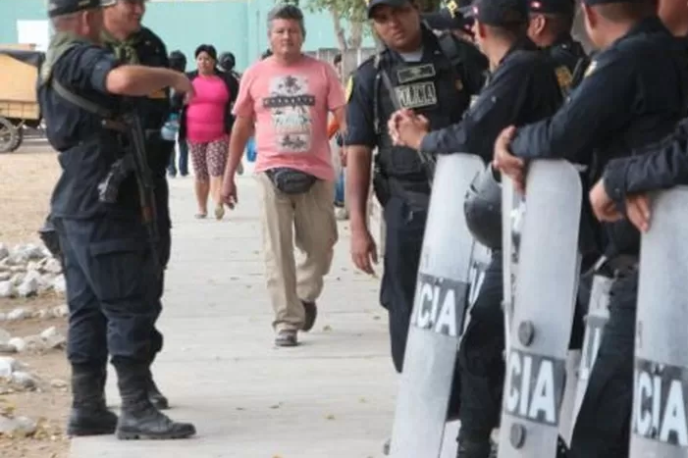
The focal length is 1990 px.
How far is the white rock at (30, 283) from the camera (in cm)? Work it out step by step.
Edge pixels: (29, 270), (29, 296)
True span ≈ 20.4 cm
Span in pixels = 296 - 270 = 26 px
Distance from the camera = focal length * true span / span in pixels = 1990 * 20.4 / 26 = 1561.4 cm
